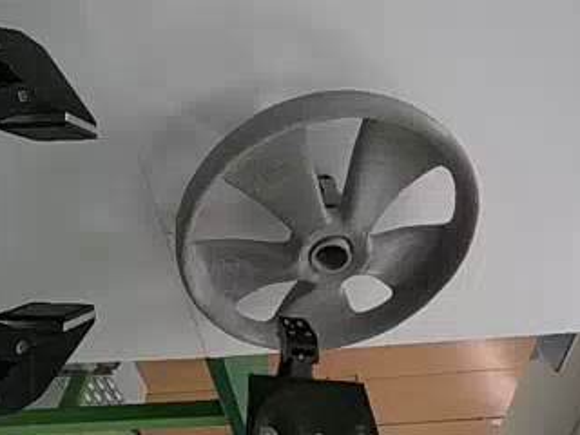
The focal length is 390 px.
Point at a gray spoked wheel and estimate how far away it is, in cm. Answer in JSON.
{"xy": [412, 256], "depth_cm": 41.1}
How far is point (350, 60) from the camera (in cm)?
37.7
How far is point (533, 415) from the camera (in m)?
1.848
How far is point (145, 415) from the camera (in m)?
0.896
